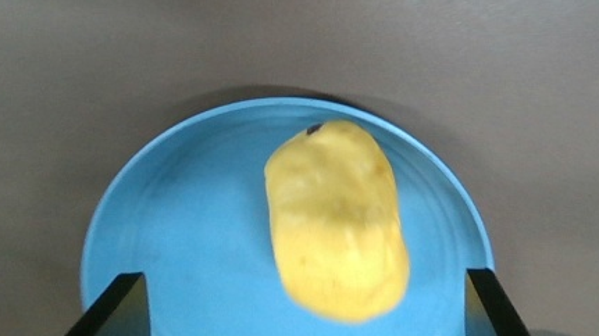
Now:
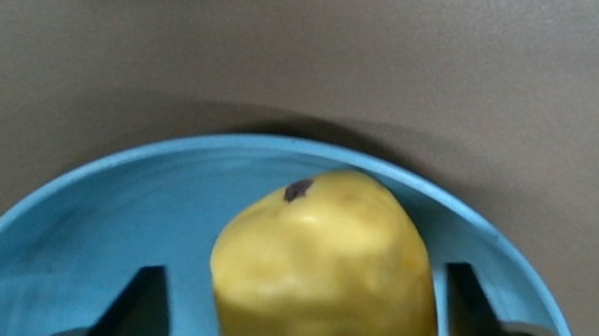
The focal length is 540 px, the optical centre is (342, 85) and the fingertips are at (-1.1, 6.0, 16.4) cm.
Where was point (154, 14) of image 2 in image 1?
[225, 30]
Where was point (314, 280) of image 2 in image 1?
[326, 173]
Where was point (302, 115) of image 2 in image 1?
[315, 90]
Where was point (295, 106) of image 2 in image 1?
[311, 84]
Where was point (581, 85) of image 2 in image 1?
[485, 69]
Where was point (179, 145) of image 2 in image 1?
[244, 104]
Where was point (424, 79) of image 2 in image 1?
[388, 67]
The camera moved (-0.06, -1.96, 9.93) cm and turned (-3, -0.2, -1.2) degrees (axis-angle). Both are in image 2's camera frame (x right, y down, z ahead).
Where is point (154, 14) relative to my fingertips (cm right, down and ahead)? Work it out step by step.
Match in image 1: (225, 30)
Lens distortion: small
With the camera's turn undone = (225, 30) rotated by (3, 0.2, 1.2) degrees = (228, -1)
Shift in x = 228 - 154 = 74 px
Pixels from centre = 228 - 342 = -114 px
Depth = (focal length * move right - pixels from centre * move ahead) / shift = (540 * (-0.06) - (-114) * 9.93) / 74 = (-32.4 - (-1132.02)) / 74 = 1099.62 / 74 = 14.9 cm
Right of the camera = (x - centre x) * depth / focal length = (154 - 342) * 14.9 / 540 = -5.2 cm
Down from the camera = (y - centre y) * depth / focal length = (14 - 85) * 14.9 / 540 = -2.0 cm
Offset = (right, down, depth) - fingertips = (-5.2, -2.0, 14.9) - (-1.1, 6.0, 16.4) = (-4.1, -8.0, -1.5) cm
Is that point where the fingertips would close? no
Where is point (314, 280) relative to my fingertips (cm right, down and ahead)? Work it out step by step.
Match in image 1: (326, 173)
Lens distortion: small
With the camera's turn undone = (326, 173) rotated by (3, 0.2, 1.2) degrees = (326, 144)
Shift in y = 144 - 280 = -136 px
Pixels from centre = 144 - 85 = 59 px
Depth = (focal length * move down - pixels from centre * move ahead) / shift = (540 * (-1.96) - 59 * 9.93) / (-136) = (-1058.4 - 585.87) / (-136) = -1644.27 / (-136) = 12.1 cm
Right of the camera = (x - centre x) * depth / focal length = (314 - 342) * 12.1 / 540 = -0.6 cm
Down from the camera = (y - centre y) * depth / focal length = (280 - 85) * 12.1 / 540 = 4.4 cm
Offset = (right, down, depth) - fingertips = (-0.6, 4.4, 12.1) - (-1.1, 6.0, 16.4) = (0.5, -1.6, -4.3) cm
Is that point where the fingertips would close? no
